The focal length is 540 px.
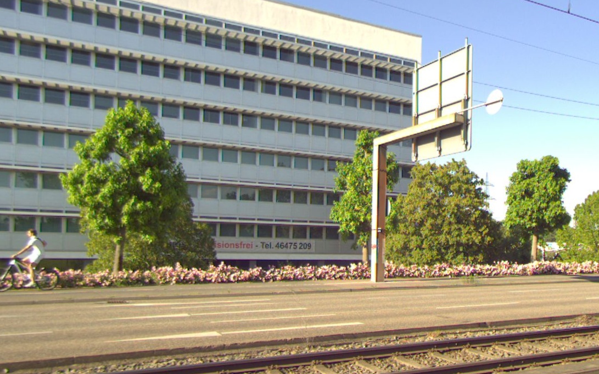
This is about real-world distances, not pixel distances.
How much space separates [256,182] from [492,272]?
32082 mm

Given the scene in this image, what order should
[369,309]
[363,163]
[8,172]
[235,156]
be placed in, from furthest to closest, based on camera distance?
1. [235,156]
2. [8,172]
3. [363,163]
4. [369,309]

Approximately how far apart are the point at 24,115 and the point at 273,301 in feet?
131

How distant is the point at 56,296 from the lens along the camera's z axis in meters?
16.6

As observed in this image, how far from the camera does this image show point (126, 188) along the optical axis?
21675 millimetres

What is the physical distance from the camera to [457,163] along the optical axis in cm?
4370

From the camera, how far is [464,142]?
18145mm

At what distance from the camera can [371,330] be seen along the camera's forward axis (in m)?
9.32

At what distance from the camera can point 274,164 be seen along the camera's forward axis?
54837mm

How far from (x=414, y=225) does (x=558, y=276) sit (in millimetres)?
19536

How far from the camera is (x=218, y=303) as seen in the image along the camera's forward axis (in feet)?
48.3

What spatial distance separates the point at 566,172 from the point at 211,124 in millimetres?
33299

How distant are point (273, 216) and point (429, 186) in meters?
15.3

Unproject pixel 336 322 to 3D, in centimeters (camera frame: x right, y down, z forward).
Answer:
(75, 265, 1079)

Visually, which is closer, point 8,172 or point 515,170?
point 515,170

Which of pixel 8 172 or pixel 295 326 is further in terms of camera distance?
pixel 8 172

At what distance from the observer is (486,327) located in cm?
997

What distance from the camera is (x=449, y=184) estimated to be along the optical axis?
42424 millimetres

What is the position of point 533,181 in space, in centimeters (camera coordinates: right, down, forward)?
(1364, -38, 3014)

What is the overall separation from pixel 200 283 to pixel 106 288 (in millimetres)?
3120

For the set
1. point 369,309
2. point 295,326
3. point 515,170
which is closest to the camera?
point 295,326

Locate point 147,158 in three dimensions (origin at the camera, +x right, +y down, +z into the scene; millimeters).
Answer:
(-5708, -984, 21958)

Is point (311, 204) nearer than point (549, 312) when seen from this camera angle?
No
